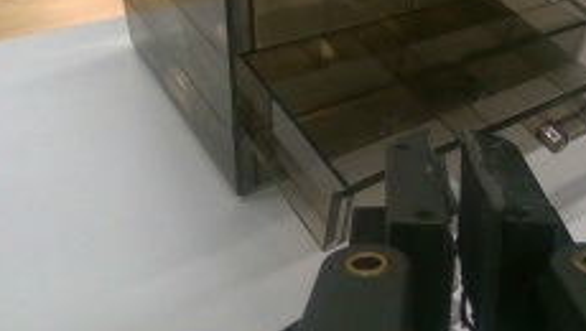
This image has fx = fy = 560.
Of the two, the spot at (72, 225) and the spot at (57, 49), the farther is the spot at (57, 49).
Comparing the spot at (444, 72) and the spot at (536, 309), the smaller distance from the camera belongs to the spot at (536, 309).
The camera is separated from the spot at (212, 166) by 260 millimetres.
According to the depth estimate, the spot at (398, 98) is 254 millimetres from the camera.
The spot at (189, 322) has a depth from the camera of 205 millimetres.
